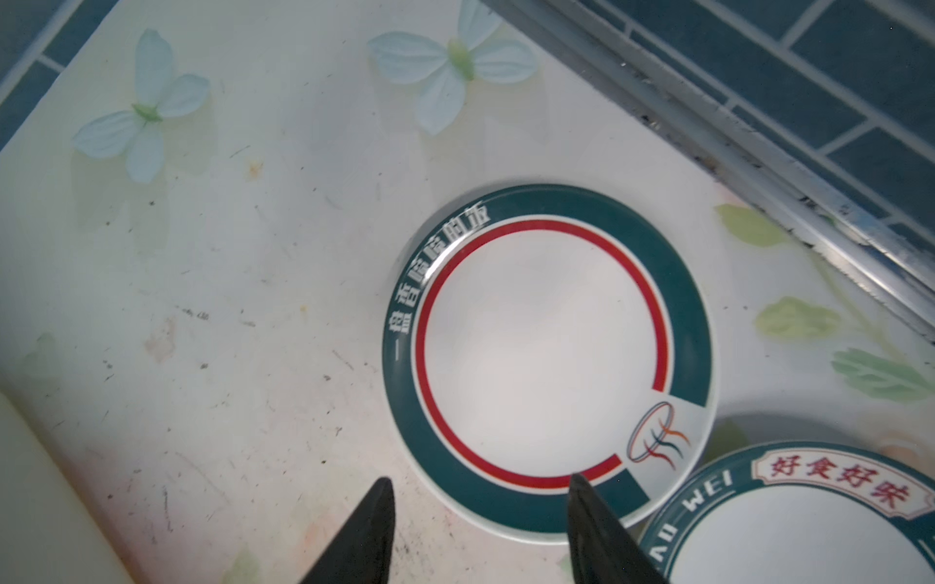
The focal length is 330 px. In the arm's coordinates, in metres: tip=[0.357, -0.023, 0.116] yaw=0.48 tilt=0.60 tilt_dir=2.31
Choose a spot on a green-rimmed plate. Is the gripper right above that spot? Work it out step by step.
Green-rimmed plate: pixel (547, 335)
Spot straight below the gripper: (501, 414)
Offset right in the picture: about 0.028 m
Offset up in the picture: about 0.044 m
Picture right, in the arm's axes = (cos(yaw), sin(yaw)) = (cos(0.48), sin(0.48)) = (0.887, 0.462)
Picture up, in the arm's axes = (-sin(yaw), cos(yaw)) = (-0.462, 0.887)
Move = offset right * picture right + offset up * picture up = 0.028 * (0.887, 0.462) + 0.044 * (-0.462, 0.887) = (0.005, 0.052) m
Target = tip + move = (0.357, -0.023) + (0.005, 0.052) = (0.362, 0.029) m
Distance to move = sqrt(0.005^2 + 0.052^2) = 0.052 m
Lined up (within 0.02 m)? 0.052 >= 0.02, so no
